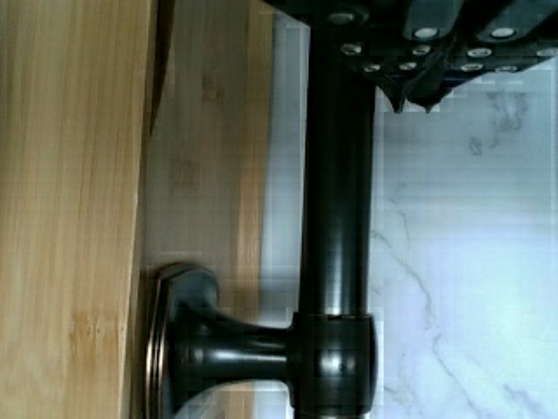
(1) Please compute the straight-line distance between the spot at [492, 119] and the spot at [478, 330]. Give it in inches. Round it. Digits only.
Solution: 3
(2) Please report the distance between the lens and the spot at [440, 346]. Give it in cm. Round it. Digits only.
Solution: 22
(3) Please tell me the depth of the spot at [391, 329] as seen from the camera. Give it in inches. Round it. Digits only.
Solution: 9
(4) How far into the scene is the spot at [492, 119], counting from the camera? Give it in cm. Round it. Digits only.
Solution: 21
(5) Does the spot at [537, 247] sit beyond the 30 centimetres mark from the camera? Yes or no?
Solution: No
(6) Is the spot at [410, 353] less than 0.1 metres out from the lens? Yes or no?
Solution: No
